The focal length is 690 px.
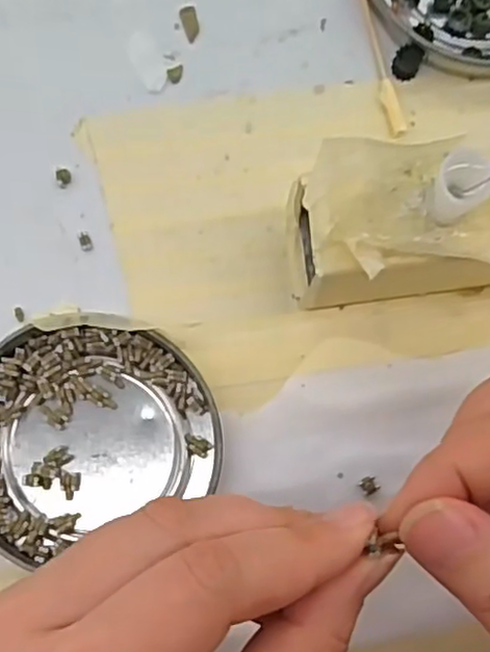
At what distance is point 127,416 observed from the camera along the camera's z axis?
22.1cm

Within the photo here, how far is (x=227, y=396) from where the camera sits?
0.724ft

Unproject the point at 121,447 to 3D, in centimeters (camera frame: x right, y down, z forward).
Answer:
(-3.9, 4.0, 21.8)

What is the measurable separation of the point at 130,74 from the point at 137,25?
0.016m

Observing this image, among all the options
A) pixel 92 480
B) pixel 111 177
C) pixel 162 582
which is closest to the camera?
pixel 162 582

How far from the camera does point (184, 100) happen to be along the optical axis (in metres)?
0.248

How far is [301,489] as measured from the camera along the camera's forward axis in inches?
8.52

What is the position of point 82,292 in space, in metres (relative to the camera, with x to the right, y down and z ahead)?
(-0.051, -0.008, 0.232)

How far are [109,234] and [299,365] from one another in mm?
73

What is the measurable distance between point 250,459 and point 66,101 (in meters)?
0.129

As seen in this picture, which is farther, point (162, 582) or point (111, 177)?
point (111, 177)

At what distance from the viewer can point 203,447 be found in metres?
0.216

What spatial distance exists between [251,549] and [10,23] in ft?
0.649

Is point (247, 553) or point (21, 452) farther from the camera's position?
point (21, 452)

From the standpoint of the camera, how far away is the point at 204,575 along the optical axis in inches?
4.92

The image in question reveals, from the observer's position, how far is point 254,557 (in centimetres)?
13.1

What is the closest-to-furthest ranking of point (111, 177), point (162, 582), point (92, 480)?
point (162, 582), point (92, 480), point (111, 177)

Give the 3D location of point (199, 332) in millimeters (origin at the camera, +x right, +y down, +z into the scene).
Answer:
(-14, 4, 228)

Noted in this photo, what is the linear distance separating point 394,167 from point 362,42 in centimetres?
6.6

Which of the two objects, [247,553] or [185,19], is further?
[185,19]

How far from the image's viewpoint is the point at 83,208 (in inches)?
9.40

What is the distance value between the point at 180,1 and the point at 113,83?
1.34 inches

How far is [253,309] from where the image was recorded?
230mm
